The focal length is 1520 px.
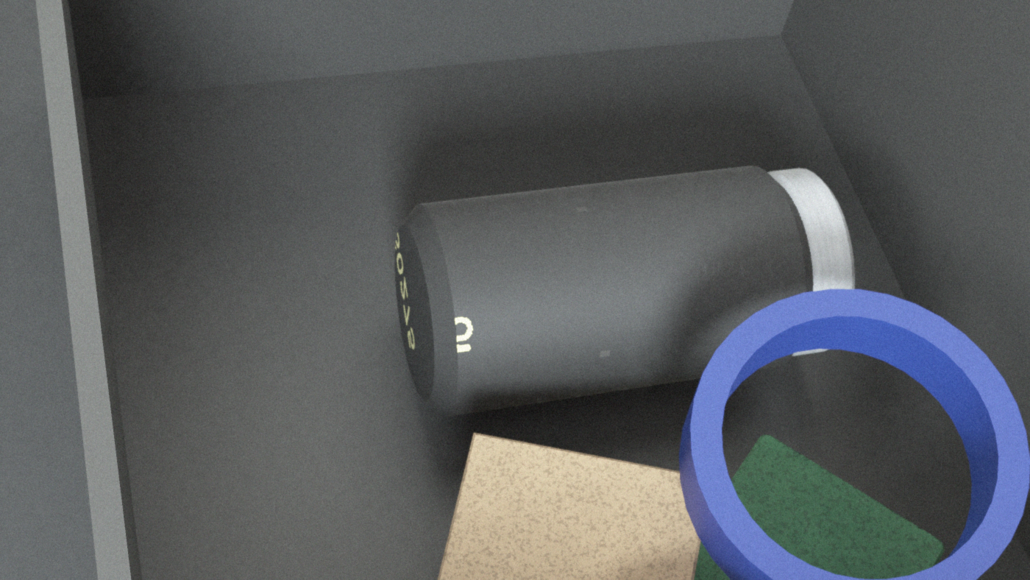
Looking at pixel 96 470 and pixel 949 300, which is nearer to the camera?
pixel 96 470

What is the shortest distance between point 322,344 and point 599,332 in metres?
0.105

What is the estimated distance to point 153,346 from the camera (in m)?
0.516

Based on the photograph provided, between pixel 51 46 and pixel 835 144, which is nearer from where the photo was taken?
pixel 51 46

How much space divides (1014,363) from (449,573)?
20.8 centimetres

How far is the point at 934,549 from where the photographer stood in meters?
0.481

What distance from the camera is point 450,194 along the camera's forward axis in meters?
0.571

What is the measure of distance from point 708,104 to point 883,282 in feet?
0.338

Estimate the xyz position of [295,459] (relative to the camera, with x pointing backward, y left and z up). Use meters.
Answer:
(-0.498, 0.072, -0.056)

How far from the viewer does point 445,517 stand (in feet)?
1.619

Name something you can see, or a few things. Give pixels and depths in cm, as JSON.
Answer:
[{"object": "jar", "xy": [605, 281], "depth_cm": 47.6}]

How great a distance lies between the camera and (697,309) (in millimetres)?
485

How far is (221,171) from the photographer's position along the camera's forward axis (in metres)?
0.563

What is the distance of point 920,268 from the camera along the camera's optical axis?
0.558 metres

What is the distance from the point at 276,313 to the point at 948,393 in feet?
0.750

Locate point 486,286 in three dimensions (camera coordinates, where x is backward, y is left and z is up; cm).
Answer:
(-46.7, 0.9, 0.1)

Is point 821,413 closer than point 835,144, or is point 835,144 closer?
point 821,413

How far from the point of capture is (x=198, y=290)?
532 millimetres
